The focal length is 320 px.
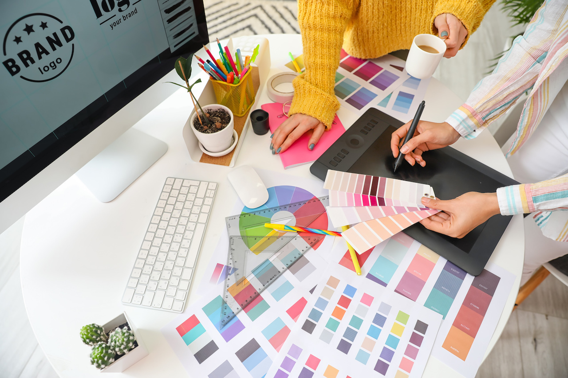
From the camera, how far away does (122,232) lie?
77 centimetres

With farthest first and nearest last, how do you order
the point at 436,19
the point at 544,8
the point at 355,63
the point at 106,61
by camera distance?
the point at 355,63
the point at 436,19
the point at 544,8
the point at 106,61

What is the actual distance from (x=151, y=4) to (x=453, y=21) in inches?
32.0

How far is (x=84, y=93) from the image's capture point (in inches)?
25.3

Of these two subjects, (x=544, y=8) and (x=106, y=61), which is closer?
(x=106, y=61)

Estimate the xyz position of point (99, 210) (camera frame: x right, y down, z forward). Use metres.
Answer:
(-0.47, 0.05, 0.81)

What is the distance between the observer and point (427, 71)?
2.78 feet

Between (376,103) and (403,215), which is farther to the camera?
(376,103)

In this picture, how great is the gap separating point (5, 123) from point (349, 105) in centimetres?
83

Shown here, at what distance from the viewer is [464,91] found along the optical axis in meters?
2.02

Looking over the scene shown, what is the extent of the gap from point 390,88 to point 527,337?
1.14 meters

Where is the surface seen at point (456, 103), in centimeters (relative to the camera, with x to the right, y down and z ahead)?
(54, -26, 98)

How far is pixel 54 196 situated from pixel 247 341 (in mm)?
639

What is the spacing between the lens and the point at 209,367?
0.60 meters

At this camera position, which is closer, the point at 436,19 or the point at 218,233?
the point at 218,233

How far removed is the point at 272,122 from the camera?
0.97m

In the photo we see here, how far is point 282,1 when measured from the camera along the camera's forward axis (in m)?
2.39

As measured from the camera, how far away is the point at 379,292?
0.66 m

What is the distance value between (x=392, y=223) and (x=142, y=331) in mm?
580

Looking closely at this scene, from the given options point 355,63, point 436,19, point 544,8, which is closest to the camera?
point 544,8

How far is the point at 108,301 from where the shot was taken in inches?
26.5

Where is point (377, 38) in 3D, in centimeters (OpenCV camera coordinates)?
(31, -50, 105)

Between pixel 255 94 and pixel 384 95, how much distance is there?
411 mm
